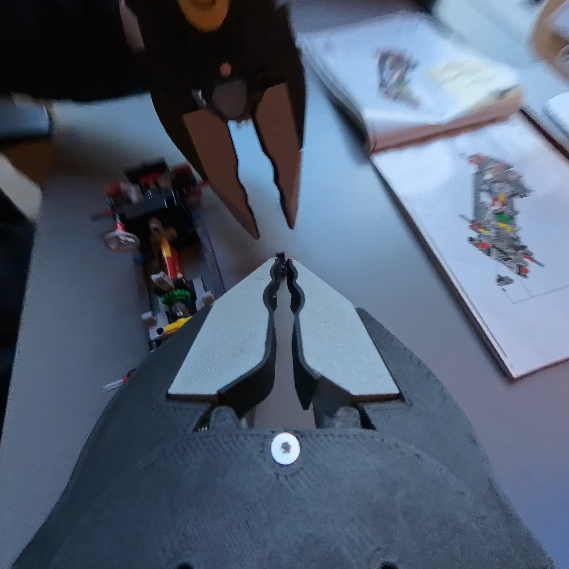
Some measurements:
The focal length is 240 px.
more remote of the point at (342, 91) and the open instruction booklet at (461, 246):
point at (342, 91)
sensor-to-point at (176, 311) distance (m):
0.189
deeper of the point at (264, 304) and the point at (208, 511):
point at (264, 304)
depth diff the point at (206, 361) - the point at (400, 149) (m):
-0.206
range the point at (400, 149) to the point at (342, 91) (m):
0.108
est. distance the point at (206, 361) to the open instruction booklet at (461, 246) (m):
0.255
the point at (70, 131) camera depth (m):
0.311
